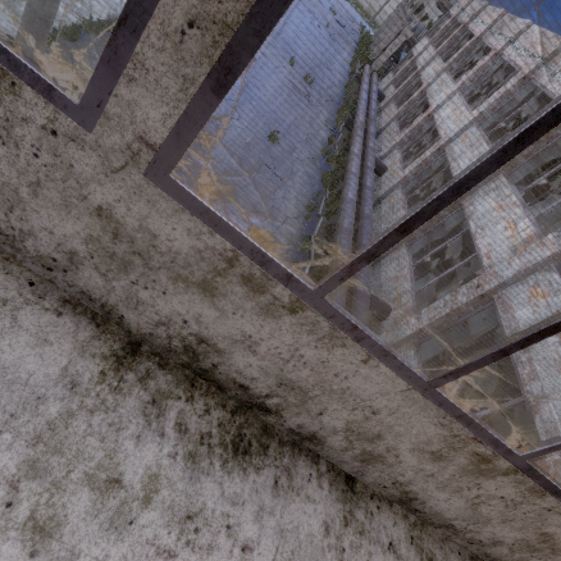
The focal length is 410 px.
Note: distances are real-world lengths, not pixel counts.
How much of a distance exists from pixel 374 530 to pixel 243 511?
0.91 m

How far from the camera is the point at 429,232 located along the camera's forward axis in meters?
13.1

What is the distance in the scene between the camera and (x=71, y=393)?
5.57 ft

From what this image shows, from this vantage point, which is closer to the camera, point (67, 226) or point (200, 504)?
point (67, 226)

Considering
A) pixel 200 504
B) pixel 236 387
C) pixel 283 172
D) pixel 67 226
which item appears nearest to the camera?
pixel 67 226

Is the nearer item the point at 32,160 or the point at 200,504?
the point at 32,160

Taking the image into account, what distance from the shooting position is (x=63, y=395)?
1.68m

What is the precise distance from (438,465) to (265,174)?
12.7m

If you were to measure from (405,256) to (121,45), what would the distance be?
1262 centimetres

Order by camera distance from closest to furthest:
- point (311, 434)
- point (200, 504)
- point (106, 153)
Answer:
point (106, 153) < point (200, 504) < point (311, 434)

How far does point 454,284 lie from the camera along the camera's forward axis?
1683 centimetres

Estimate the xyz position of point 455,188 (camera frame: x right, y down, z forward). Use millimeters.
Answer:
(551, -288, 1274)

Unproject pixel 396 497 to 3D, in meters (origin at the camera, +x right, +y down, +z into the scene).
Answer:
(0.72, 1.34, 2.51)

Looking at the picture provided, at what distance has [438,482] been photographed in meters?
2.31

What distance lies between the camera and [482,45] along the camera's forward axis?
68.7 feet

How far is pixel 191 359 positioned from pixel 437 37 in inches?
1331

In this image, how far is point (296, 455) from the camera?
226 centimetres

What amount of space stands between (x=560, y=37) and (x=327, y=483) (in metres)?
17.1

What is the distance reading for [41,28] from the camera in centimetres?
831

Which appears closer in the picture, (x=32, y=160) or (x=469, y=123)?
(x=32, y=160)

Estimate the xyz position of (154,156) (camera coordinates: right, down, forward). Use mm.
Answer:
(-430, -422, 1414)

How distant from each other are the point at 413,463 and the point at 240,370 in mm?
1108

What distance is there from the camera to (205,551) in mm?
1695
